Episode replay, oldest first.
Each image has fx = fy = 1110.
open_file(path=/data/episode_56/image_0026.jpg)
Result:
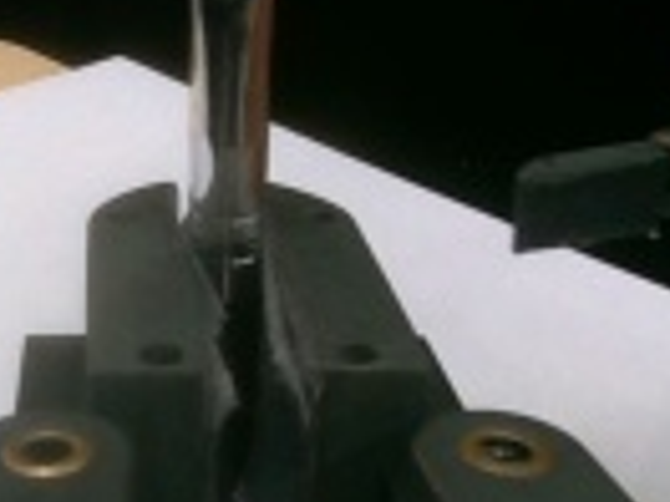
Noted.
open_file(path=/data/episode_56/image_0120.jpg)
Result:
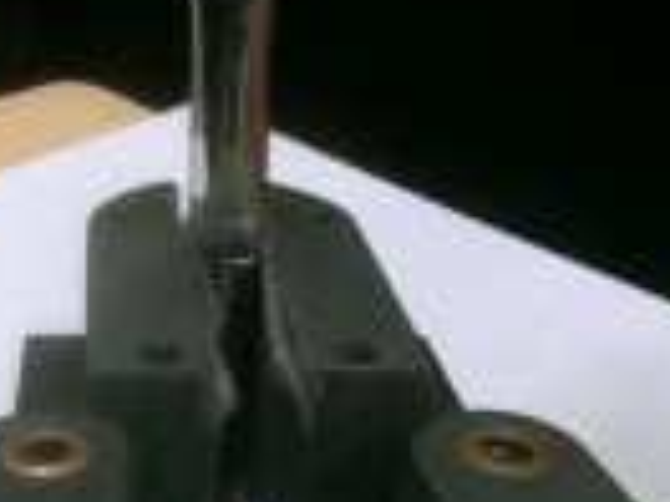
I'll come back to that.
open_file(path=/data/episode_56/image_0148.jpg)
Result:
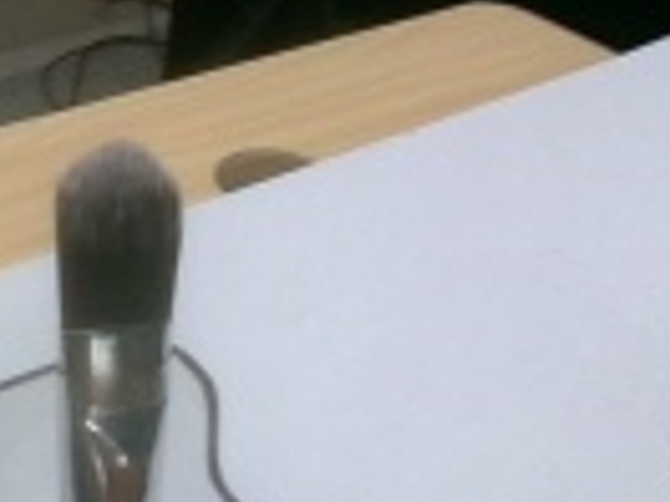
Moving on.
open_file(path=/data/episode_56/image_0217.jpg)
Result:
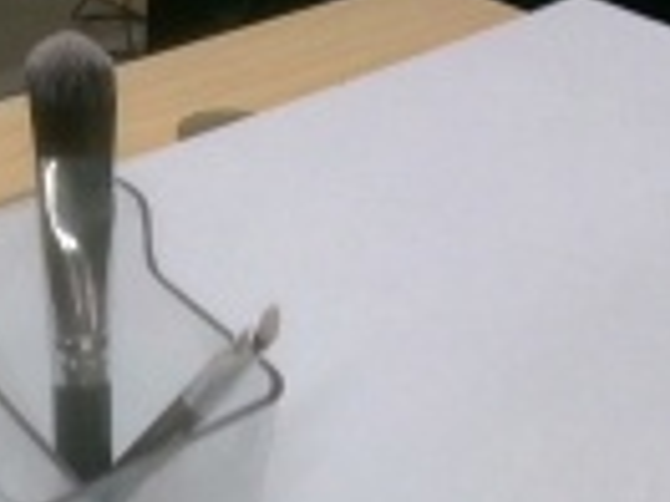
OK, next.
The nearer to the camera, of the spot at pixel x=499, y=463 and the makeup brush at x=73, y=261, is the makeup brush at x=73, y=261.
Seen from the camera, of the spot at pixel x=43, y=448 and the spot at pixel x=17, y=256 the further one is the spot at pixel x=17, y=256.
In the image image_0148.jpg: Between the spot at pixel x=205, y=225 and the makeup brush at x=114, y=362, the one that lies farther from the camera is the spot at pixel x=205, y=225.
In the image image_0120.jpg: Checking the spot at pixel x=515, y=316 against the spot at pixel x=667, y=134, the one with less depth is the spot at pixel x=515, y=316.
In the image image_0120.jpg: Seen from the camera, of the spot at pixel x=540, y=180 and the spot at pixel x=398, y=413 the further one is the spot at pixel x=540, y=180.
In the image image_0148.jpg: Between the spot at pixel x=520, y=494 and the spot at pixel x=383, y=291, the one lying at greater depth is the spot at pixel x=383, y=291.
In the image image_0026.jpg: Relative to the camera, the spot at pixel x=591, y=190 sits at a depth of 300 mm.
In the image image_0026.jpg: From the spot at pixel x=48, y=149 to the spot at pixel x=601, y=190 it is 304 mm.
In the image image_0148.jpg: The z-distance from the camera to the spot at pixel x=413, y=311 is 349 mm.
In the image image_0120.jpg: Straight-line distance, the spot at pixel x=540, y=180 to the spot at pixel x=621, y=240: 105 mm.
